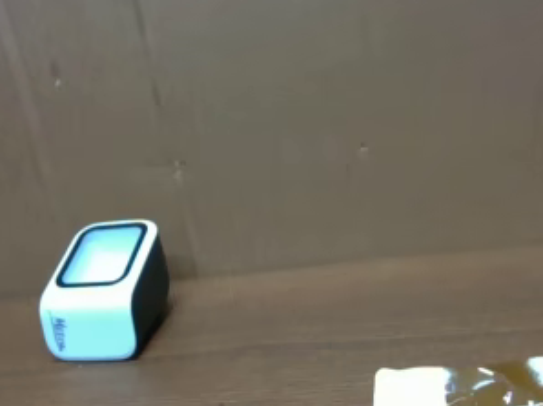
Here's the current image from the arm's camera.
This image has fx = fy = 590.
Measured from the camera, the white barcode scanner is 50.1 centimeters away.
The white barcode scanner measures 11.3 centimeters across.
